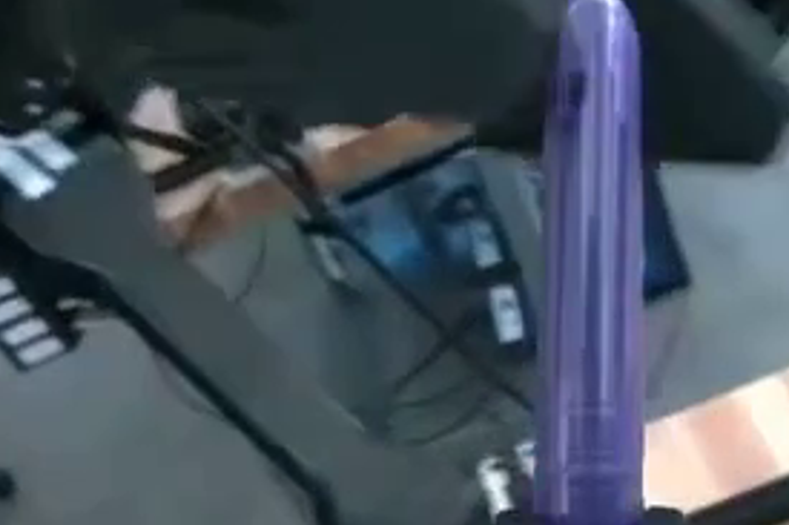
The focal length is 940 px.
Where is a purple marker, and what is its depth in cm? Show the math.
Position in the image: (589, 448)
Opposite edges: (546, 393), (641, 393)
Size in the image = 641 − 546 = 95 px
Real size ≈ 1.0 cm
Distance from the camera = focal length × real size / size in the image = 940 × 1.0 / 95 = 9.9 cm
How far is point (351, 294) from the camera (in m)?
2.55
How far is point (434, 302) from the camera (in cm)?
229.7
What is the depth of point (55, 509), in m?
2.46
